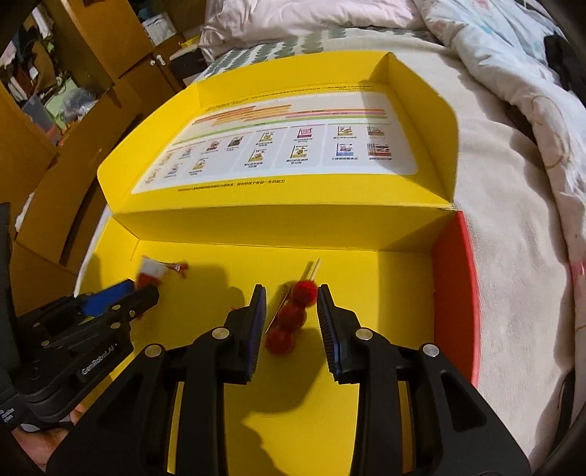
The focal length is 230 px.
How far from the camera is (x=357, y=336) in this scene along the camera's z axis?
7.5cm

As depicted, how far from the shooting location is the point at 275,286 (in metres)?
0.167

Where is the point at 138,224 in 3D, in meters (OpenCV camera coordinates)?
(-0.161, -0.011, 0.204)

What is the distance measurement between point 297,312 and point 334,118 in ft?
0.577

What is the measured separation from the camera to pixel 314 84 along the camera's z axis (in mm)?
277

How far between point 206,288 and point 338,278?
0.109 m

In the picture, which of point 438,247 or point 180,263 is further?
point 180,263

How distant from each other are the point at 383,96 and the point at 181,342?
0.332 m

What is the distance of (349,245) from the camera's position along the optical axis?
161mm

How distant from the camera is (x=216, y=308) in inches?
6.63

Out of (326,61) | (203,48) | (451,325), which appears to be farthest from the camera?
(203,48)

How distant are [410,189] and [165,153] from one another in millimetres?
278

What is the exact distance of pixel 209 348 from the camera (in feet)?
0.222

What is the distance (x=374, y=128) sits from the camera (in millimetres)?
172

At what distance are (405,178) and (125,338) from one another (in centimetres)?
21.1

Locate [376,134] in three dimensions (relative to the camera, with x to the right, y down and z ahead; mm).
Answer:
(72, -83, 166)

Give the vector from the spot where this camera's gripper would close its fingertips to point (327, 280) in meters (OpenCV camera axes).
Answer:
(0.026, -0.003, 0.030)

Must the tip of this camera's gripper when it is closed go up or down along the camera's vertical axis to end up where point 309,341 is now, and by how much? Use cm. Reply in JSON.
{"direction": "down", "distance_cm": 3.4}

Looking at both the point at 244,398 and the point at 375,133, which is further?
the point at 375,133

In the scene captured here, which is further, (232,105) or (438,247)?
(232,105)

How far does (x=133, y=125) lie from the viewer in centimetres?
80.7

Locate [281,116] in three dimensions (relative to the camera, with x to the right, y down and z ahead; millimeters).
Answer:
(-9, -128, 223)

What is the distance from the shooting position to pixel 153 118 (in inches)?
9.40

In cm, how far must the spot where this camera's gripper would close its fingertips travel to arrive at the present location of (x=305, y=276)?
3.8

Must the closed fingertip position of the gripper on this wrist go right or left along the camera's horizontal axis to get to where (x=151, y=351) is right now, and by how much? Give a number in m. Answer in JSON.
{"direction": "left", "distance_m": 0.049}

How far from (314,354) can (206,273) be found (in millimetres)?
114

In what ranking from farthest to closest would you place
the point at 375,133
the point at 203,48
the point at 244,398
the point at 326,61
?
the point at 203,48 > the point at 326,61 > the point at 375,133 > the point at 244,398
